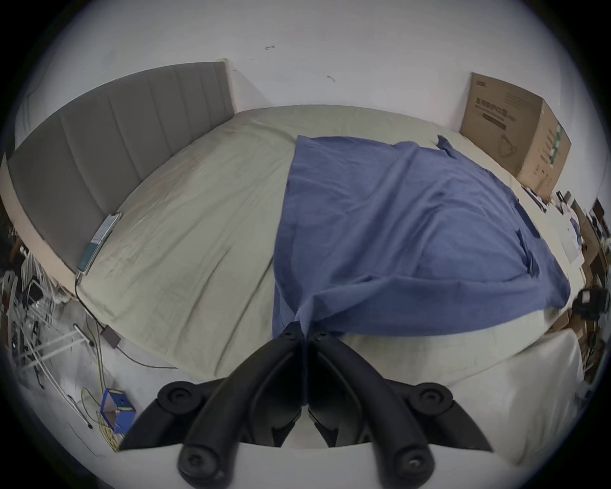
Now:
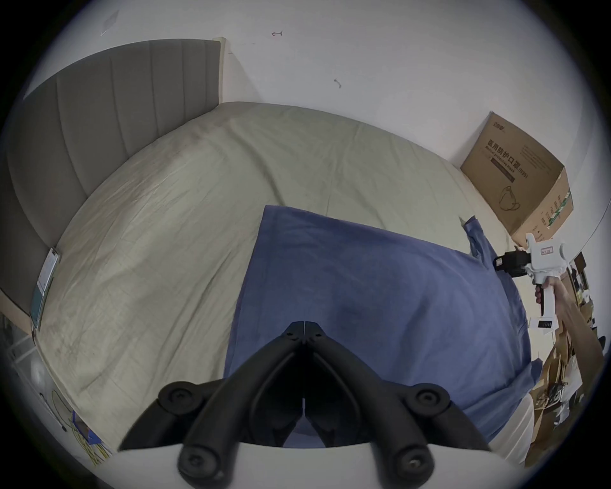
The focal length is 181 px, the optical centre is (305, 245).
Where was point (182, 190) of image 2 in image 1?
[233, 155]
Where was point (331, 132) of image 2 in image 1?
[334, 115]
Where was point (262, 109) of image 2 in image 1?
[273, 110]
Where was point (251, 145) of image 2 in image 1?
[275, 129]
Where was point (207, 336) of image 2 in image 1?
[268, 205]
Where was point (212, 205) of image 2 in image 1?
[259, 156]
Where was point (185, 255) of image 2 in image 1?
[246, 177]
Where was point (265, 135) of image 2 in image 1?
[283, 123]
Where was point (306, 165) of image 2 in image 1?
[319, 133]
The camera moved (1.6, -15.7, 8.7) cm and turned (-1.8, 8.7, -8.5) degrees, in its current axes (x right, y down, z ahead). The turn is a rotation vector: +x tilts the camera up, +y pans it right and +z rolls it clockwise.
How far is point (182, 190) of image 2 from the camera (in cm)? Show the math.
Match in image 1: (233, 155)
Lens distortion: too large to triangulate
Depth by eye ≈ 24.6 cm
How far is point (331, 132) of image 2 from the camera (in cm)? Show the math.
Match in image 1: (334, 115)
Lens distortion: too large to triangulate
Depth by eye ≈ 52.0 cm
